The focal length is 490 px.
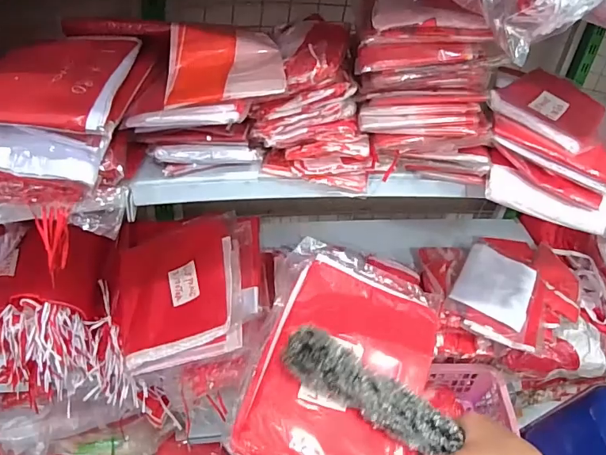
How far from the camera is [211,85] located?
1.737 ft

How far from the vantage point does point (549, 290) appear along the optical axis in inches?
36.97

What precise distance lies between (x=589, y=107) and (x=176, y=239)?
76.5 centimetres

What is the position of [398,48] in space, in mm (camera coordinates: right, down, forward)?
(103, -211, 535)

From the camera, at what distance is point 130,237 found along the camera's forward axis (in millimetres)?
940

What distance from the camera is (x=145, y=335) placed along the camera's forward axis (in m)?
0.77

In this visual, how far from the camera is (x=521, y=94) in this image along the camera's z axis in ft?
2.27

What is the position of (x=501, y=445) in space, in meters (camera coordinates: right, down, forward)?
(0.181, 0.199, 0.390)

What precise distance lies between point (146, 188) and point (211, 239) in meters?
0.29

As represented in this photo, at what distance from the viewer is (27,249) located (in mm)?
848

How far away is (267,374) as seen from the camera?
0.47 meters

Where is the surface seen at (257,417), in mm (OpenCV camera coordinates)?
(-47, 179, 441)

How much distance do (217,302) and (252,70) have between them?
397 millimetres

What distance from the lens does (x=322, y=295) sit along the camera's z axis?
533 mm

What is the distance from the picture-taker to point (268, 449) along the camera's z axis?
1.389 feet
